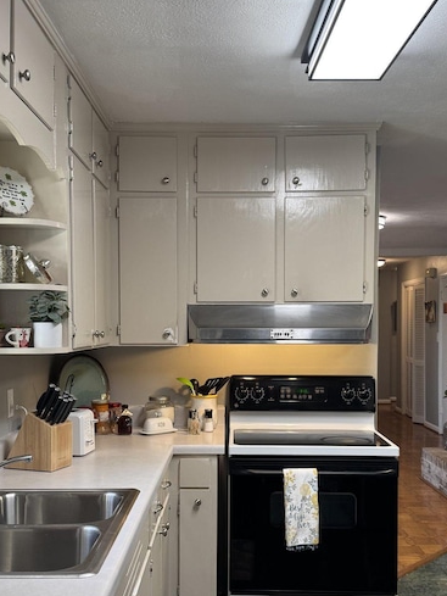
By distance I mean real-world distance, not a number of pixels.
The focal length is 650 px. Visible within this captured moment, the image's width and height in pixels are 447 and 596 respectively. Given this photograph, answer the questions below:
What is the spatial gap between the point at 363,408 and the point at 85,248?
5.27 ft

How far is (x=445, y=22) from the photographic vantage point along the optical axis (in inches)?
86.8

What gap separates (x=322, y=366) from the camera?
362cm

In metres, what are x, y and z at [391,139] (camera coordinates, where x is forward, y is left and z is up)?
(3.57, -0.90, 0.84)

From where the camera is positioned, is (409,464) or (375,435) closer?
(375,435)

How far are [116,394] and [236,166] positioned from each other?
141 centimetres

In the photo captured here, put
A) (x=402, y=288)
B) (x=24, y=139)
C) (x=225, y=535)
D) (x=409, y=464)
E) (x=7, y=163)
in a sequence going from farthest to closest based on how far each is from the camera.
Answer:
(x=402, y=288), (x=409, y=464), (x=225, y=535), (x=7, y=163), (x=24, y=139)

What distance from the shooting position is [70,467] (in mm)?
2486

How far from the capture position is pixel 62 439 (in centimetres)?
247

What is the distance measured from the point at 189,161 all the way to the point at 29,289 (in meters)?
1.35

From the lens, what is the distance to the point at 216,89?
2.87 m

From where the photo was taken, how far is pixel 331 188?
3.33 metres

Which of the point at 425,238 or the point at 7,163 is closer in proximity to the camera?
the point at 7,163

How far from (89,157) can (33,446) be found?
4.13ft

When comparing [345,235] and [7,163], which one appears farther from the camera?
[345,235]

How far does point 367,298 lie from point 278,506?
1.14 meters

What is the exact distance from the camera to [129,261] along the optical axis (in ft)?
11.1

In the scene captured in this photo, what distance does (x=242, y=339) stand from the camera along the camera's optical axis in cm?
332

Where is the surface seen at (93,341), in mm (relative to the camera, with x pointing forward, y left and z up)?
(2859, 570, -195)

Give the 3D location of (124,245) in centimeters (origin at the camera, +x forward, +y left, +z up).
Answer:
(339, 50, 26)

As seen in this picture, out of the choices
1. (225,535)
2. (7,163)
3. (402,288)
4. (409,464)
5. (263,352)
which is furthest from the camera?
(402,288)

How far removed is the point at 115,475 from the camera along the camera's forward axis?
231cm

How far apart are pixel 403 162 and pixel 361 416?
165cm
